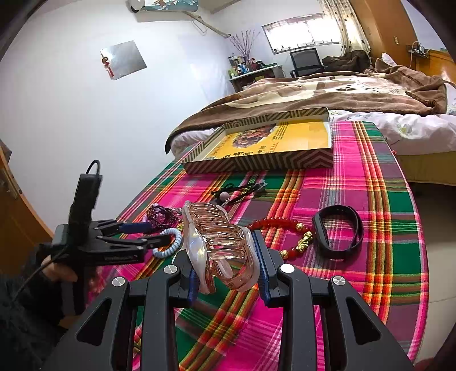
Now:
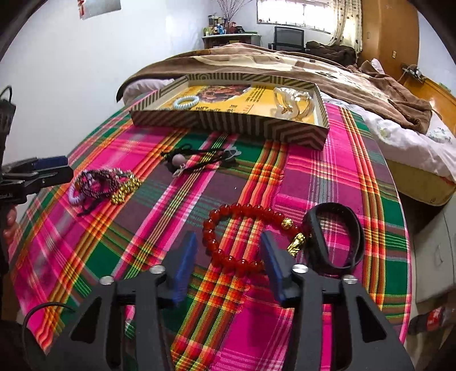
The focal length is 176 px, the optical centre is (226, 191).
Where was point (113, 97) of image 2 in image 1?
[162, 149]
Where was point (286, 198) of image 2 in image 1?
[301, 210]
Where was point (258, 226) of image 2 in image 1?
[279, 232]
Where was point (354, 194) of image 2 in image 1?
[360, 195]
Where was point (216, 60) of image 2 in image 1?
[246, 102]
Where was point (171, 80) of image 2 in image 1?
[211, 130]
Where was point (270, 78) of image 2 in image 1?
[289, 113]
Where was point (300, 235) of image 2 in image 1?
[308, 233]
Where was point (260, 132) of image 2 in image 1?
[282, 164]
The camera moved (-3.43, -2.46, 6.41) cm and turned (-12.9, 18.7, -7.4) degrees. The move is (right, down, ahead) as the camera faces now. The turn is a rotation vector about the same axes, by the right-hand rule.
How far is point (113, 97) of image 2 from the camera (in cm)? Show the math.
Same point in image 1: (162, 149)
Lens distortion: too large to triangulate
Estimated depth ≈ 111.4 cm
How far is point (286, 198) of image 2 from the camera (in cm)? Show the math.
Same point in image 1: (301, 210)
Lens distortion: too large to triangulate
Estimated depth ≈ 16.0 cm
